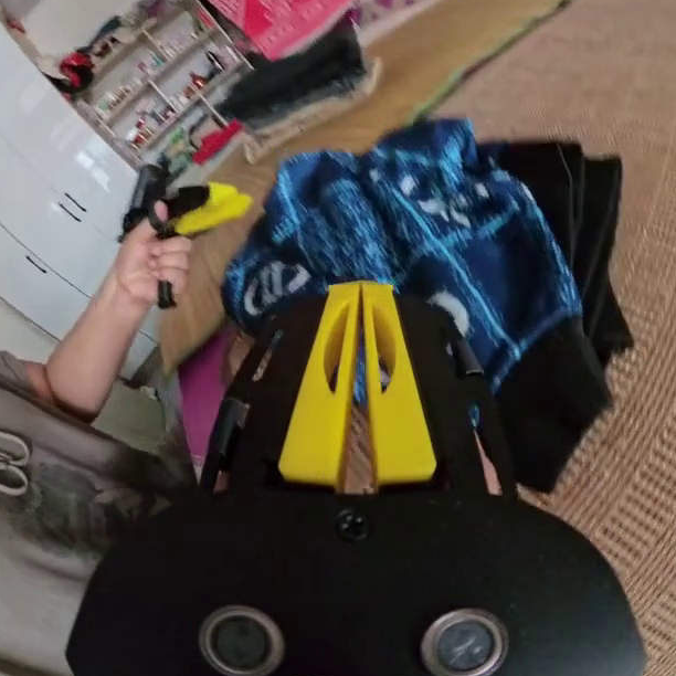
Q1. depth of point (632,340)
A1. About 0.163 metres.

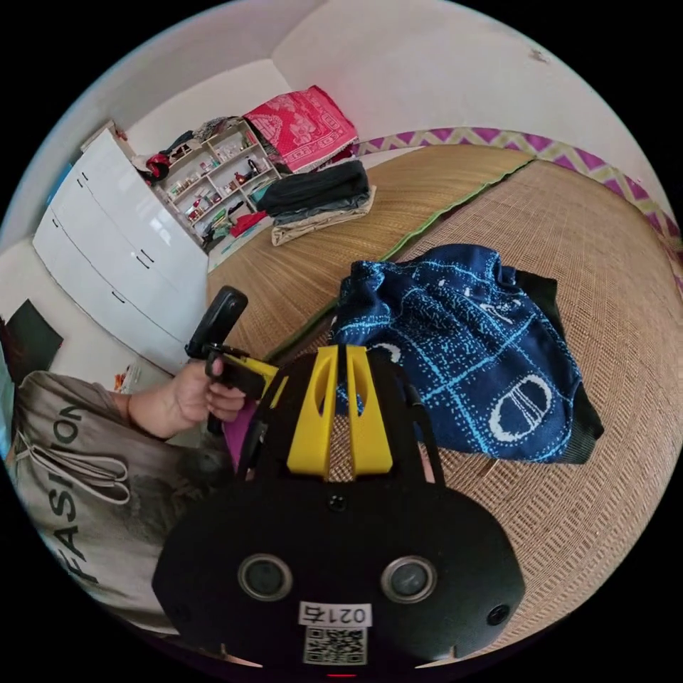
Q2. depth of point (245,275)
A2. About 0.688 metres.

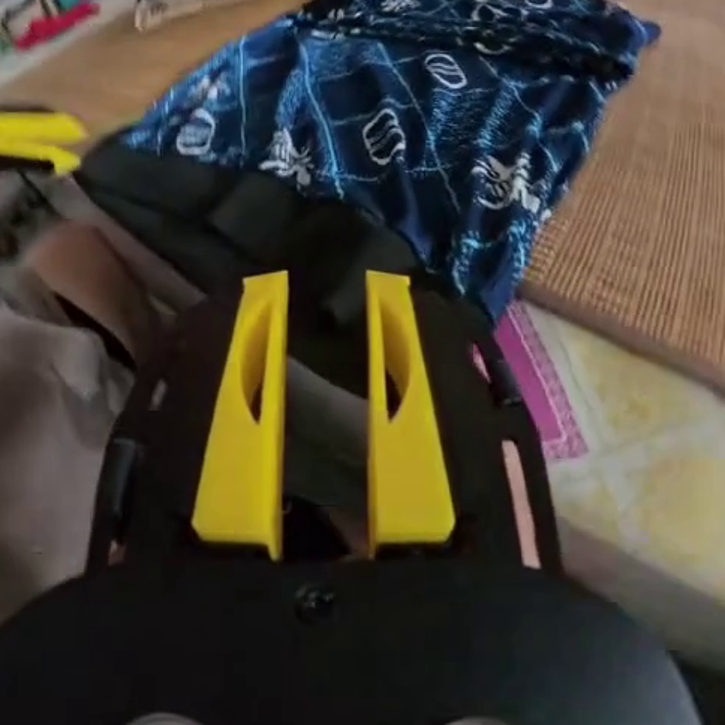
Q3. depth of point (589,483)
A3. About 0.253 metres.

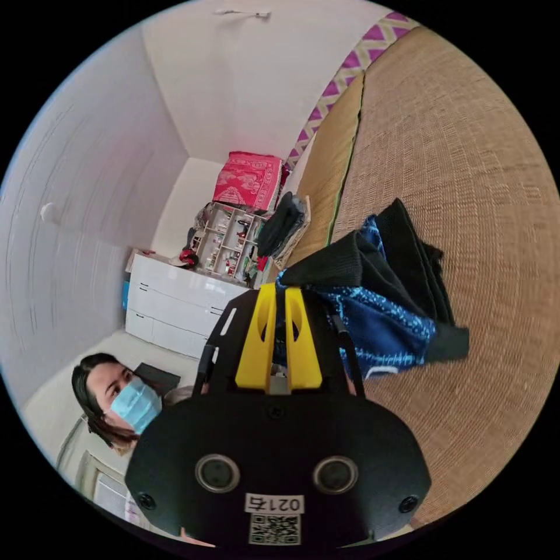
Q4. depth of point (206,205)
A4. About 2.651 metres.

